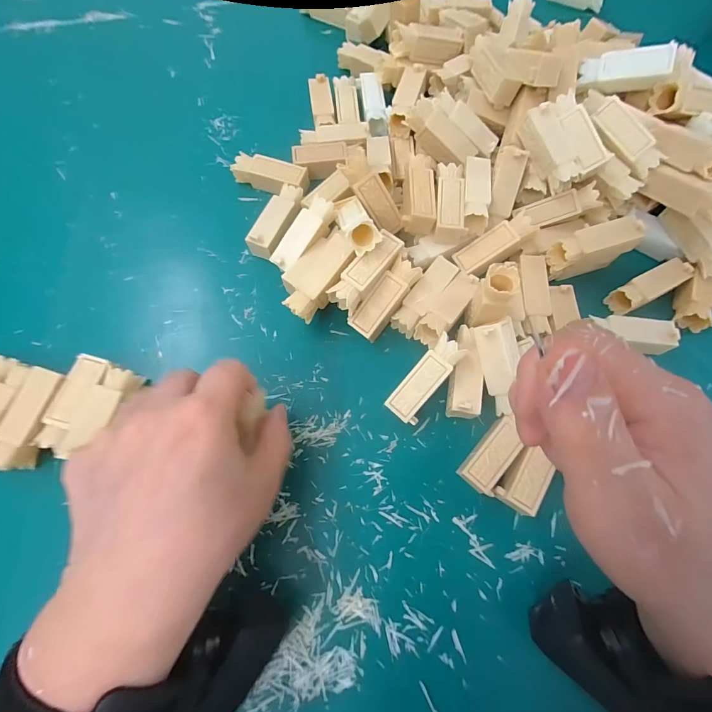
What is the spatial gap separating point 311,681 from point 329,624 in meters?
0.027

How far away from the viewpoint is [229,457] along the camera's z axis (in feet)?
0.556

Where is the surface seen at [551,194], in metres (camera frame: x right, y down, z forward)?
(0.152, -0.125, 0.265)

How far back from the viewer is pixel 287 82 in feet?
1.201

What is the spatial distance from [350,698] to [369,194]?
1.018ft

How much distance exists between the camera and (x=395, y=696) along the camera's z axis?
0.196 meters

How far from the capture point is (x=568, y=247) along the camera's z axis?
24.3 cm

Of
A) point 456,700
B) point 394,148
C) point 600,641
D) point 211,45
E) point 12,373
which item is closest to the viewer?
point 600,641

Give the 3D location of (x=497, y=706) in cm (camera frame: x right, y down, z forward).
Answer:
(7.8, 19.1, 19.2)

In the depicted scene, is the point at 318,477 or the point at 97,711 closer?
the point at 97,711

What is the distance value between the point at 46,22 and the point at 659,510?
2.128 ft

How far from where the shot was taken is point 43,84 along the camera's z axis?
0.370 m

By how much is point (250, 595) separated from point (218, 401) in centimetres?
12.7

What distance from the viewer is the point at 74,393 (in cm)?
24.1

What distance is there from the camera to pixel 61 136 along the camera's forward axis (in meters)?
0.348

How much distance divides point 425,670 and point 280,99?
47.2 centimetres

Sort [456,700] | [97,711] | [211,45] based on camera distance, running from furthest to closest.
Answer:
[211,45], [456,700], [97,711]

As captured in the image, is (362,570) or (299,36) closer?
(362,570)

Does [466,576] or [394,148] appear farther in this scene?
[394,148]

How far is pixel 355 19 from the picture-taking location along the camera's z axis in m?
0.354

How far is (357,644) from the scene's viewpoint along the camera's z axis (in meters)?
0.206

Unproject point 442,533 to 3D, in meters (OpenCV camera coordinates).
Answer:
(0.055, 0.112, 0.223)

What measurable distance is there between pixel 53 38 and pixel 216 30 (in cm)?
16.6
